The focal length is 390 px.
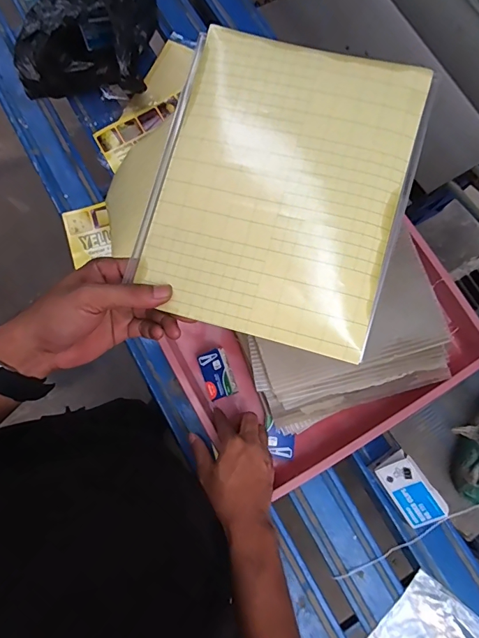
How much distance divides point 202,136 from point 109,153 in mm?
380

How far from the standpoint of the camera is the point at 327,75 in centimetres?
32.4

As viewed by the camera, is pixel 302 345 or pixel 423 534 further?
pixel 423 534

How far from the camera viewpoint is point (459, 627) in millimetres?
518

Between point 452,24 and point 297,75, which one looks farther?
point 452,24

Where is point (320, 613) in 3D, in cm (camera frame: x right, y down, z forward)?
(10.8, 39.0, 51.8)

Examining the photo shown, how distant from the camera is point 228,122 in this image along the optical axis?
0.333 metres

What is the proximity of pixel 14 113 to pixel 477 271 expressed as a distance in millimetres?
1608

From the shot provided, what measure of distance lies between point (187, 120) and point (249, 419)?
1.165 ft

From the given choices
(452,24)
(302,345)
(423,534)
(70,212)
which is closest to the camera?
(302,345)

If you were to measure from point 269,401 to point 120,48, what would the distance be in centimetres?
51.4

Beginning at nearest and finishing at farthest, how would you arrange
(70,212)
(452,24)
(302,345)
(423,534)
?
(302,345) → (452,24) → (423,534) → (70,212)

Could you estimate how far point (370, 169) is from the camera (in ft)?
1.037

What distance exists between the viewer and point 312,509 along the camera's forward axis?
1.766 feet

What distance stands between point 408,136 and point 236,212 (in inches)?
6.01

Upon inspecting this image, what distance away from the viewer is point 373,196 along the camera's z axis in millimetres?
314

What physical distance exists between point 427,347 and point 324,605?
1.211 ft

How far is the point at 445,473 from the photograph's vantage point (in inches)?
22.03

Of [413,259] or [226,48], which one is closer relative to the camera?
[226,48]

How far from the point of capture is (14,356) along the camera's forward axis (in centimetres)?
31.3

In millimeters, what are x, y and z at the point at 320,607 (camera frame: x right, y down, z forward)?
(107, 384, 519)

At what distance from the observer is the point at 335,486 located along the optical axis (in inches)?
21.66

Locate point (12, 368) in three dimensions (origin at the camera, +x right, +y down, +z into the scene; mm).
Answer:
(-185, 40, 317)
